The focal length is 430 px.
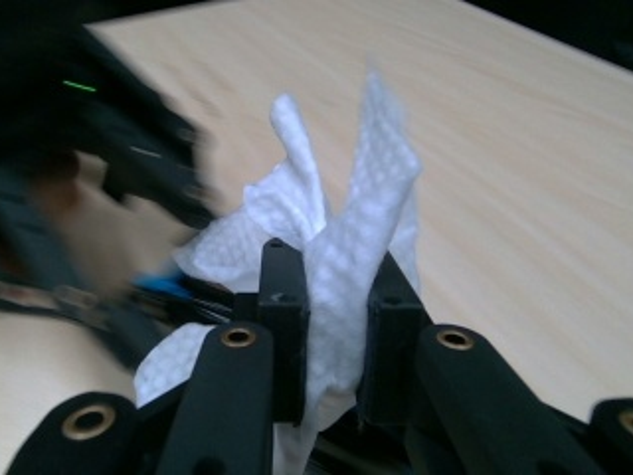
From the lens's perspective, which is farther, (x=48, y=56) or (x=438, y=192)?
(x=438, y=192)

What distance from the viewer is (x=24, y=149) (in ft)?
0.396

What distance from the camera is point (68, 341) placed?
175 mm

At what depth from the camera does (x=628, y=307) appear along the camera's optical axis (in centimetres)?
21.6

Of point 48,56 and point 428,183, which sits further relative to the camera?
point 428,183

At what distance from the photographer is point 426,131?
30.6 centimetres

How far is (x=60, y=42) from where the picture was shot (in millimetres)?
117

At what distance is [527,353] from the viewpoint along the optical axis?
19.4cm

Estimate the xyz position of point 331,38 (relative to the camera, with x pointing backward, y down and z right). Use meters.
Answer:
(-0.402, -0.185, 0.013)

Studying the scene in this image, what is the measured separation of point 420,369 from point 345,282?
24 millimetres

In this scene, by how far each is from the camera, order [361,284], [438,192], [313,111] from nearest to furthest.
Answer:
[361,284], [438,192], [313,111]

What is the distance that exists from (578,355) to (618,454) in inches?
6.44

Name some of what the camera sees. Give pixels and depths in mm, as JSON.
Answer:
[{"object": "wipe", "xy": [355, 218], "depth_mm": 94}]

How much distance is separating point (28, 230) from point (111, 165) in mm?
44

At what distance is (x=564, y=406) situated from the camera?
179mm

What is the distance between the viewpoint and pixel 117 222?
223 mm

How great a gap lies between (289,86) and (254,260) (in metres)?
0.263

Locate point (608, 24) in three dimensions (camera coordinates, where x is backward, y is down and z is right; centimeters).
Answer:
(-131.3, -61.3, 83.5)
